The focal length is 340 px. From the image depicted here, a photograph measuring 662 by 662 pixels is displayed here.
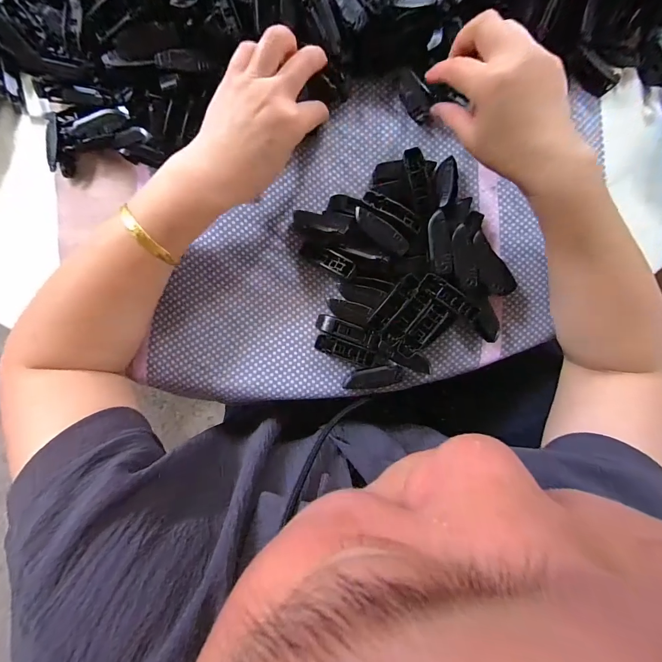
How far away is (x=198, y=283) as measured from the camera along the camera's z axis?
31.4 centimetres

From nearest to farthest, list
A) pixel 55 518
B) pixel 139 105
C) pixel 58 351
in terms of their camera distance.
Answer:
pixel 55 518 < pixel 58 351 < pixel 139 105

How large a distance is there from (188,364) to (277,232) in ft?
0.485

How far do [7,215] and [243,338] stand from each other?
0.249 meters

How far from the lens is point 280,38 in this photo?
232 millimetres

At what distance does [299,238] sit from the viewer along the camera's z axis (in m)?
0.314

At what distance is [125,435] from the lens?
0.794 feet

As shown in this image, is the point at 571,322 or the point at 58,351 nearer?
the point at 58,351

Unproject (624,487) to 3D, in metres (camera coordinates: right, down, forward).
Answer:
(0.201, 0.108, 0.234)

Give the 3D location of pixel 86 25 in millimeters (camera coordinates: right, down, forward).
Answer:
(-187, -234, 261)

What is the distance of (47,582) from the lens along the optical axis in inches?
6.62

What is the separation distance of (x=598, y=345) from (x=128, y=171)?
0.443 m

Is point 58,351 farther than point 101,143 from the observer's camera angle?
No

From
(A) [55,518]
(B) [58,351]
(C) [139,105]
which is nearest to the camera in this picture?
(A) [55,518]

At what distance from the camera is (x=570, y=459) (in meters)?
0.263

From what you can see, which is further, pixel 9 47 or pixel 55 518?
pixel 9 47

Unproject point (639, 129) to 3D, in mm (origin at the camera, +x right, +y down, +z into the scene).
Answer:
(296, -194, 327)

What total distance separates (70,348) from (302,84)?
0.261m

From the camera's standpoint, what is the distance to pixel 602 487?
0.237m

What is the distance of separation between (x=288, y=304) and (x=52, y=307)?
0.582ft

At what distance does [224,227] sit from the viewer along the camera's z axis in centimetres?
31.5

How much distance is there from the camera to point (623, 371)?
0.951 ft

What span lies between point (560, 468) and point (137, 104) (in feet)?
1.466
